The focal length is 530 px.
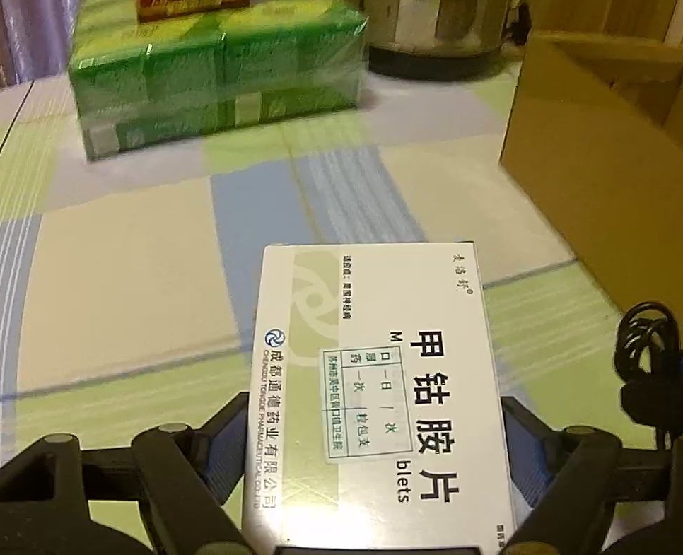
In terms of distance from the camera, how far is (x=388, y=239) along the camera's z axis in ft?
1.241

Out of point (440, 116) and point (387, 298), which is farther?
point (440, 116)

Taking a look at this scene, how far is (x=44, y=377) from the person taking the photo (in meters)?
0.284

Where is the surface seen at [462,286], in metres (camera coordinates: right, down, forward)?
(0.037, 0.003, 0.159)

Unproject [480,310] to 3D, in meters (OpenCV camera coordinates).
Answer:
(0.041, 0.010, 0.154)

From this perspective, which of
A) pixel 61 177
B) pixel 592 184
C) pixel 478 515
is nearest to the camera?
pixel 478 515

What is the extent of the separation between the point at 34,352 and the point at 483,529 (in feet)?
0.960

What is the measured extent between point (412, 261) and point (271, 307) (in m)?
0.046

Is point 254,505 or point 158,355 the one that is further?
point 158,355

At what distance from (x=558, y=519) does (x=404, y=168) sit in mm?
394

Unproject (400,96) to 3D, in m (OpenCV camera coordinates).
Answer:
(0.060, -0.190, 0.531)

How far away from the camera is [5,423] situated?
26.0cm

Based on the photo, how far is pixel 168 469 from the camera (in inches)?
3.41

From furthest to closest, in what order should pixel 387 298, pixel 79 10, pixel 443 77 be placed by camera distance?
pixel 443 77, pixel 79 10, pixel 387 298

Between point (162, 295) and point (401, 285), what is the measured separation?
0.721ft

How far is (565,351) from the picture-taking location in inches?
12.33

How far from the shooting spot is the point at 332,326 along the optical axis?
0.153 metres

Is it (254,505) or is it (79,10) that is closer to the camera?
(254,505)

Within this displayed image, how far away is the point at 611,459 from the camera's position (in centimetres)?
8.4

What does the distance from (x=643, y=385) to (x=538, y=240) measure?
0.768 feet

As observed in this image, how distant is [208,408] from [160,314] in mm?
77

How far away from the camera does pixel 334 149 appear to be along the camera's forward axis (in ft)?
1.488

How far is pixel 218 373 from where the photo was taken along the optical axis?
29.6cm
